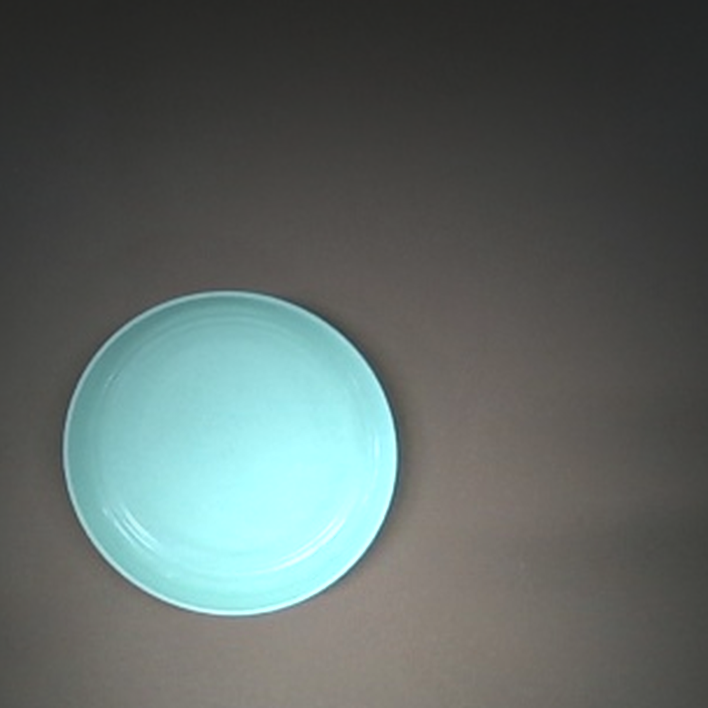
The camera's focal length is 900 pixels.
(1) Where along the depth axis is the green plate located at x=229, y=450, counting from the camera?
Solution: About 55.7 cm
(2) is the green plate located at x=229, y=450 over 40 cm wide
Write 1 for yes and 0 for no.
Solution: 0
